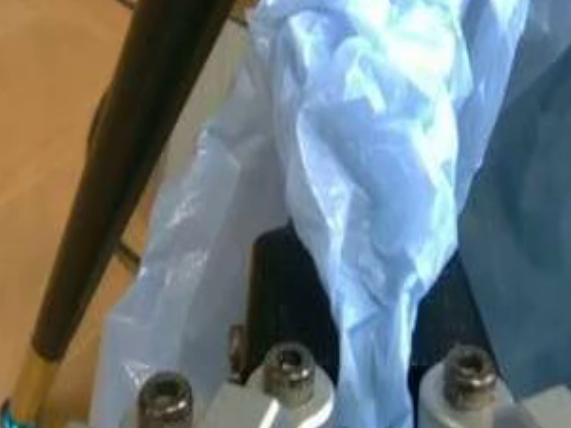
Prompt: am i right that the surface at [488, 10] is further from camera than the surface at [71, 254]
A. Yes B. No
Response: B

Prompt: am i right that the surface at [8, 345] is further from camera than the surface at [128, 188]
A. No B. Yes
Response: B

Prompt: distance from the surface at [8, 321] to the surface at [488, 10]?
A. 54.9 cm B. 31.7 cm
Response: A

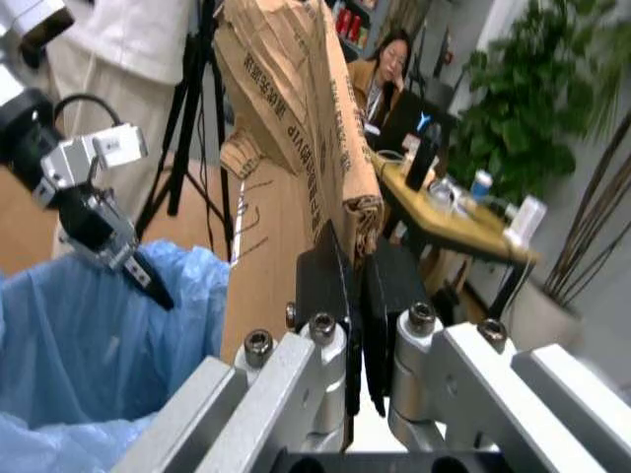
Prompt: am i right that the surface at [518, 137] is further from camera than the surface at [102, 32]
A. No B. Yes
Response: B

Prompt: am i right that the surface at [114, 385] is further from camera than the surface at [161, 132]
A. No B. Yes
Response: A

Prompt: distance from the surface at [114, 385] to the surface at [102, 32]?
A. 100.7 cm B. 57.5 cm
Response: B

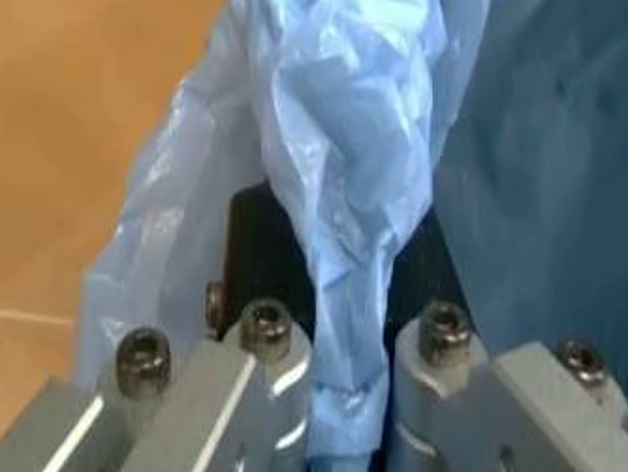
Prompt: am i right that the surface at [44, 166] is further from camera than the surface at [143, 38]
A. Yes B. No
Response: B

Prompt: distance from the surface at [143, 38] to the surface at [106, 72]?
A. 21.6 cm B. 4.9 cm C. 10.3 cm D. 2.3 cm
Response: B

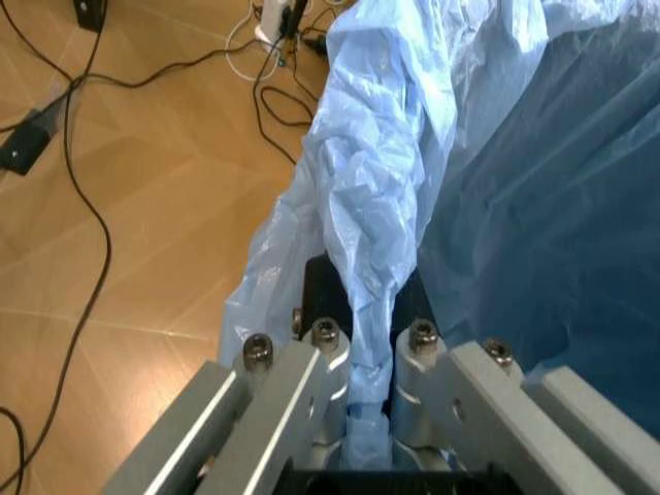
Prompt: am i right that the surface at [62, 219] is further from camera than the surface at [93, 36]
A. Yes B. No
Response: B

Prompt: distance from the surface at [193, 249] to the surface at [62, 219]?
A. 14.4 cm B. 29.2 cm C. 59.1 cm D. 7.1 cm
Response: B

